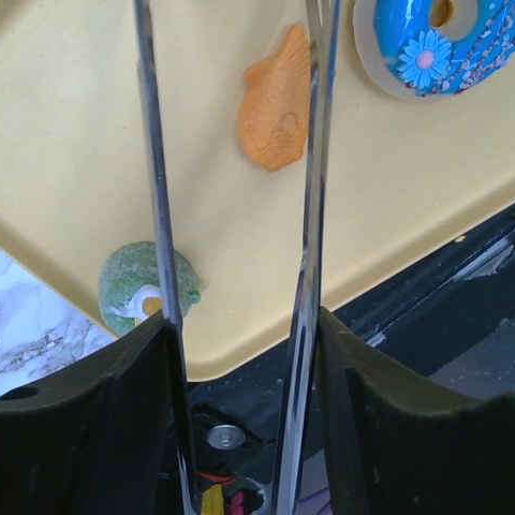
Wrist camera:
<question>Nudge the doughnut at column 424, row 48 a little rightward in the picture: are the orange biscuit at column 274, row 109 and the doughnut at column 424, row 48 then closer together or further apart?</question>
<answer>further apart</answer>
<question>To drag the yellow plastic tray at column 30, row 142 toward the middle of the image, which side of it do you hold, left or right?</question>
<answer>right</answer>
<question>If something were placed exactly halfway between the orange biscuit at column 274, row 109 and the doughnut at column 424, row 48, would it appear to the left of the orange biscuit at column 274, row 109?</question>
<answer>no</answer>
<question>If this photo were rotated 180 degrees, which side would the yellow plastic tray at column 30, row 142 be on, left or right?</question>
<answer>right</answer>
